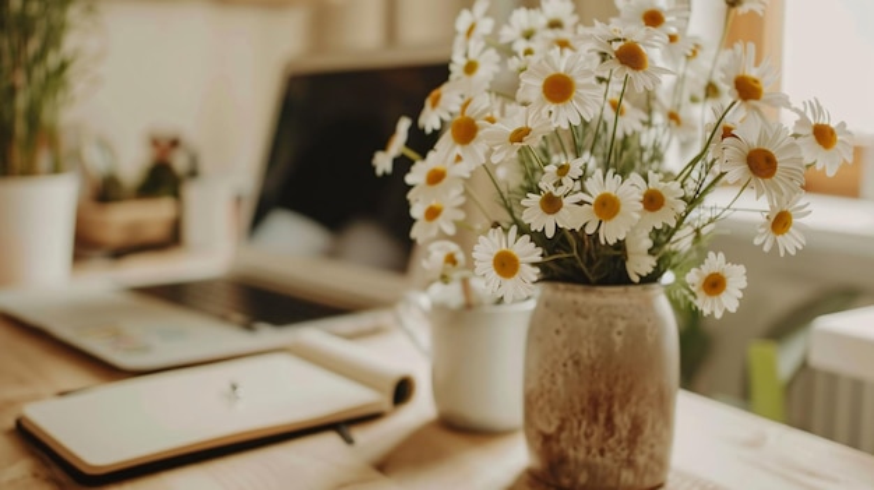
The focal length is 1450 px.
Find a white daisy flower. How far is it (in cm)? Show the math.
Location: (764, 158)
Opposite edges: (733, 133), (800, 186)
Size in the image = sqrt((800 - 733)^2 + (186 - 133)^2) = 85 px
True size ≈ 5.3 cm
Distance from the camera = focal length * true size / size in the image = 1450 * 5.3 / 85 = 90.4 cm
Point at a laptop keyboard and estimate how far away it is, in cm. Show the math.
Location: (240, 303)
Opposite edges: (134, 289), (346, 312)
Size in the image = sqrt((346 - 134)^2 + (312 - 289)^2) = 213 px
True size ≈ 21.7 cm
Distance from the camera = focal length * true size / size in the image = 1450 * 21.7 / 213 = 147.7 cm
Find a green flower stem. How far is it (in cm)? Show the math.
Location: (616, 122)
Opposite edges: (608, 165), (626, 76)
Size in the image = sqrt((626 - 608)^2 + (165 - 76)^2) = 91 px
True size ≈ 5.8 cm
Distance from the camera = focal length * true size / size in the image = 1450 * 5.8 / 91 = 92.4 cm
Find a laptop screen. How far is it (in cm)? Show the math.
Location: (339, 164)
Opposite edges: (312, 253), (381, 63)
Size in the image = sqrt((381 - 312)^2 + (253 - 63)^2) = 202 px
True size ≈ 21.7 cm
Distance from the camera = focal length * true size / size in the image = 1450 * 21.7 / 202 = 155.8 cm
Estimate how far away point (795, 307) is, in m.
1.563
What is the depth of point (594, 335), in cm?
97.2
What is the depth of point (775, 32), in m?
1.619
